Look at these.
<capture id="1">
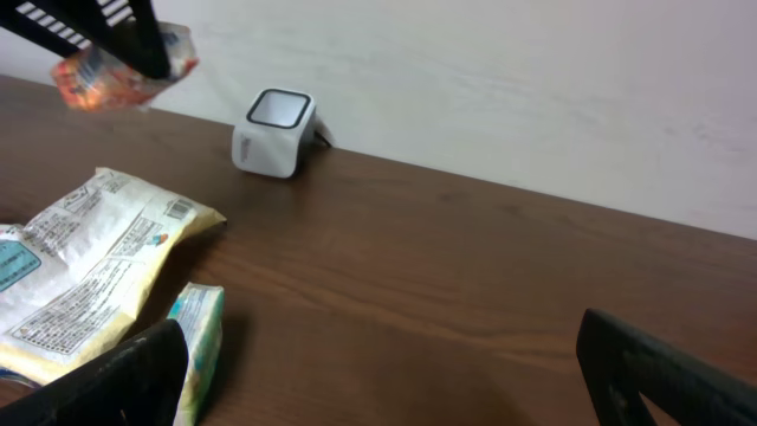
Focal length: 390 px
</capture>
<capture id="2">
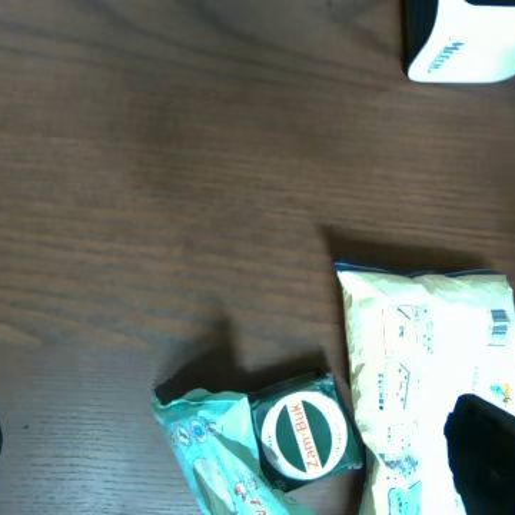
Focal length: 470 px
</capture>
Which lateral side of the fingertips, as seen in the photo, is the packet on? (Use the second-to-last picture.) Left.
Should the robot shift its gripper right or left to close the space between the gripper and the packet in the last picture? Right.
